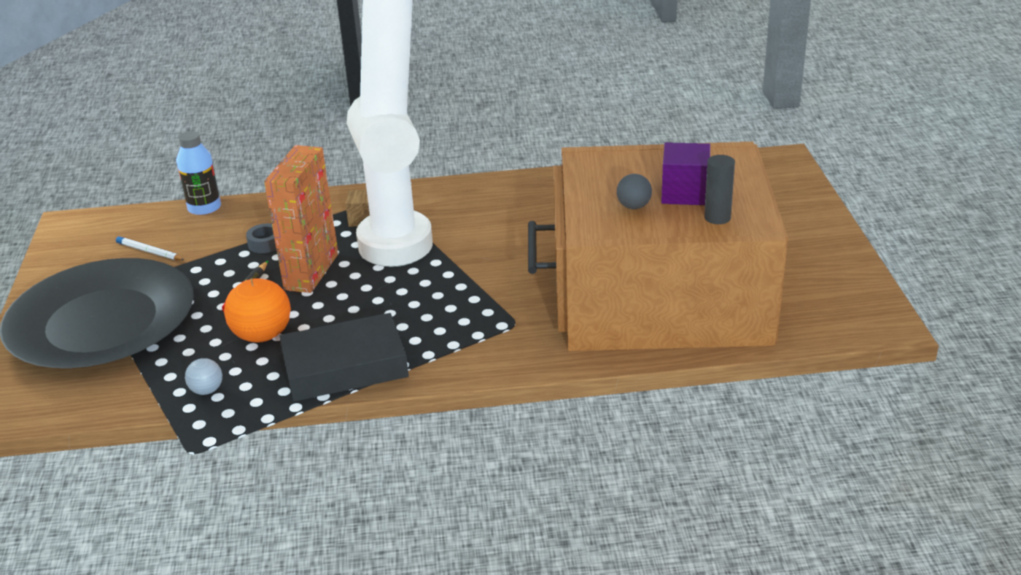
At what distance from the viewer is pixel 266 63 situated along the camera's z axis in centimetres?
401.7

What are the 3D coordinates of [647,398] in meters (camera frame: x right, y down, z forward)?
(0.289, 0.232, 2.509)

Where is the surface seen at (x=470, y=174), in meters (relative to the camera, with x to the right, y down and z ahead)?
(-0.062, -0.174, 1.842)

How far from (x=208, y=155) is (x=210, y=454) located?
34.45 inches

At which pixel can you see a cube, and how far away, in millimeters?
(356, 206), 1707 millimeters

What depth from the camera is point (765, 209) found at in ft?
4.699

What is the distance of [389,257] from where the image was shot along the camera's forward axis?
162.2cm

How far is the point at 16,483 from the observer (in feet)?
7.798

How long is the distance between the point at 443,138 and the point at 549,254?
1.924 m

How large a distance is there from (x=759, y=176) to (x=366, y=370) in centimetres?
54.3

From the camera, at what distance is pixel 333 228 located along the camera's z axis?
1638 mm

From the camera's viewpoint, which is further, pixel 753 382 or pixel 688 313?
pixel 753 382

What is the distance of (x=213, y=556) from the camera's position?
2.194m

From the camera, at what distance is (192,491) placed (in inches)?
91.99

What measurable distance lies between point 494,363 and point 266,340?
289 millimetres

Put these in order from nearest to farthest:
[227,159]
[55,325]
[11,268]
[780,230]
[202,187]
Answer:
[780,230], [55,325], [202,187], [11,268], [227,159]

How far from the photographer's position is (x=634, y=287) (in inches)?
55.63
